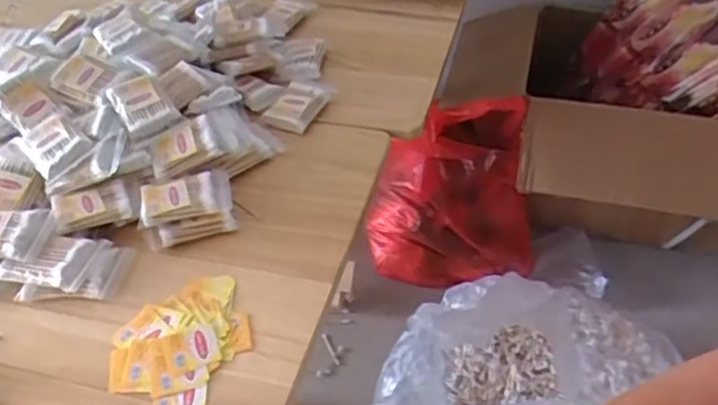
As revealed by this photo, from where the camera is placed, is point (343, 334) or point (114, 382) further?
point (343, 334)

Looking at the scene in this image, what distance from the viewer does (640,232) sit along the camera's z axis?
3.981ft

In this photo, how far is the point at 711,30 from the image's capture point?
3.483 ft

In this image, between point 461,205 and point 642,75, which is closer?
point 642,75

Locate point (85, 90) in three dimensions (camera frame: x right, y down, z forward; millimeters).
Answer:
(-308, -126, 751)

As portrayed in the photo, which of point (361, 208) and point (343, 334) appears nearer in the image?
point (361, 208)

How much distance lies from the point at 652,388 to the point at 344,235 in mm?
389

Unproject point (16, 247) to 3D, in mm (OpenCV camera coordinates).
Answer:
(-316, 42, 615)

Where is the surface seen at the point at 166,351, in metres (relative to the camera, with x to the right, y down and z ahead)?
(-0.165, 0.128, 0.573)

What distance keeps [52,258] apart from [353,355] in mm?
659

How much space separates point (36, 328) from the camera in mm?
610

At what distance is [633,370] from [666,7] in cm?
61.4

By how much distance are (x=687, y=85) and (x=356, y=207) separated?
68.4 centimetres

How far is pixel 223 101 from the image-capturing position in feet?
2.516

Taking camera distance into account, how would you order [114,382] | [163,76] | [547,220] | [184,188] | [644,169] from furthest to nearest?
[547,220]
[644,169]
[163,76]
[184,188]
[114,382]

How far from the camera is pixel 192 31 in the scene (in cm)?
86.2

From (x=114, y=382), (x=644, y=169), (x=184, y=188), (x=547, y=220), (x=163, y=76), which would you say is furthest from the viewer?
(x=547, y=220)

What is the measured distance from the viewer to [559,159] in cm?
109.5

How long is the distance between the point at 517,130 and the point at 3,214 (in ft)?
2.699

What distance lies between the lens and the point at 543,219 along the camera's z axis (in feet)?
4.040

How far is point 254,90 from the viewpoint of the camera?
0.827 meters

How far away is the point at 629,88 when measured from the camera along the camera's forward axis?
3.767ft

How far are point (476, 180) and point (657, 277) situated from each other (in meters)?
0.373
